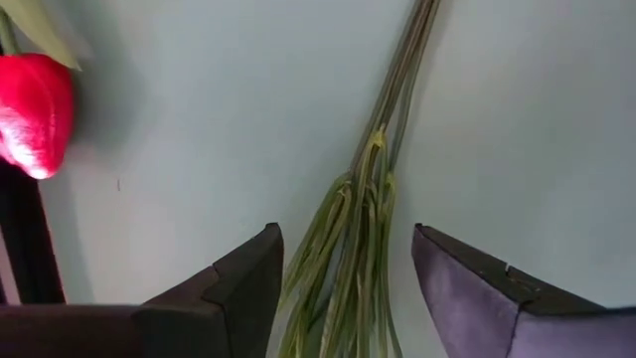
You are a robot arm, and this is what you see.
- sideways and up-down TCP shift to the loose red bud at (36, 109): Left 111 millimetres; up 41 millimetres.
- the loose red bud at (36, 109) along-axis offset from fingertips: 18 millimetres.
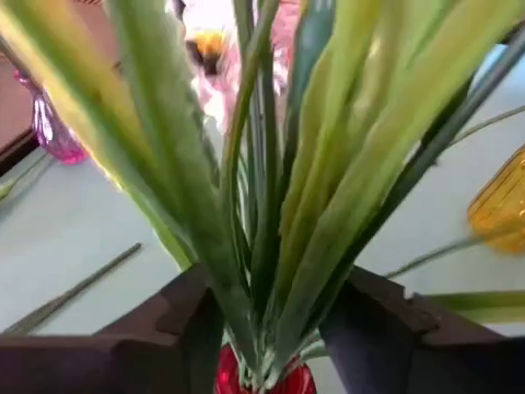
- sideways and up-down TCP shift to the green stems at (266, 219): Left 5 millimetres; up 23 millimetres.
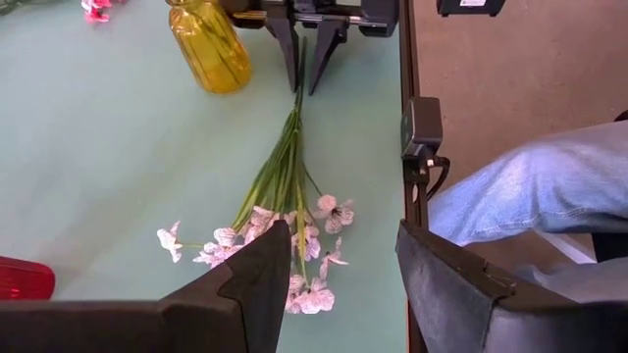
- sideways and up-down TCP shift to the yellow vase: Left 119 millimetres; up 70 millimetres.
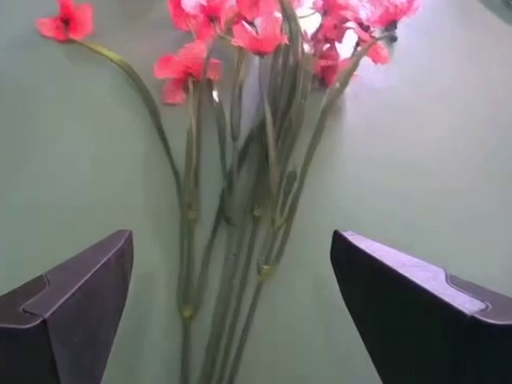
- sideways and up-down TCP shift to the pink spray at (264, 127): Right 18 millimetres; up 22 millimetres.
